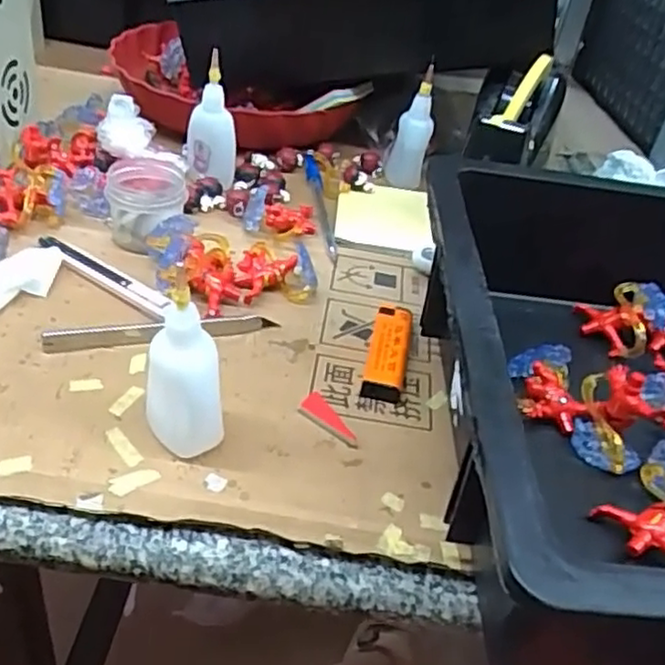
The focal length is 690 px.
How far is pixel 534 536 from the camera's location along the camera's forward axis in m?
0.219

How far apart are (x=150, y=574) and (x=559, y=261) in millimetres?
372

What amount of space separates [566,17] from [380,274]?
61.6 centimetres

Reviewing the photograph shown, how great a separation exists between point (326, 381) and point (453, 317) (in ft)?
0.357

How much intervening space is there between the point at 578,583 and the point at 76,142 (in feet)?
1.775

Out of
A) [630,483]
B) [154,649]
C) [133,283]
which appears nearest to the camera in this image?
[630,483]

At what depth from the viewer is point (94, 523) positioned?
317 mm

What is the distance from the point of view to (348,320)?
0.459 metres

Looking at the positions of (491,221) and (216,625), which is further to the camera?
(216,625)

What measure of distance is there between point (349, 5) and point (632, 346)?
386mm

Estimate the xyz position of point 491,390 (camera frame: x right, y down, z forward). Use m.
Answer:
(0.063, 0.023, 0.274)

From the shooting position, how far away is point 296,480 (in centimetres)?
34.3

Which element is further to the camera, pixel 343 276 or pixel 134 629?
pixel 134 629

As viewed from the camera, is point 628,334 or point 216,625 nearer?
point 628,334

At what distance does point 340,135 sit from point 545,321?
301 mm

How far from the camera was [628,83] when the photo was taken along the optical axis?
0.855 meters

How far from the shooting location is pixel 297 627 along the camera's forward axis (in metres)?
1.013

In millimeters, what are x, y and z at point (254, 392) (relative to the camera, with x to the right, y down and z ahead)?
(-44, 34, 389)

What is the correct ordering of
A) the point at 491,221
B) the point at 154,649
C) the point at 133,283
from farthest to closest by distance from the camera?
1. the point at 154,649
2. the point at 491,221
3. the point at 133,283

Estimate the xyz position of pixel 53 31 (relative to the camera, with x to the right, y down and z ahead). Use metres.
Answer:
(-0.347, -0.374, 0.859)

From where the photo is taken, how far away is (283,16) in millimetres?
634

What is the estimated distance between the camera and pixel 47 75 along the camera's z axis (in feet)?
2.482

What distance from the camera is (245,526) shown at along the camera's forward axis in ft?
1.046
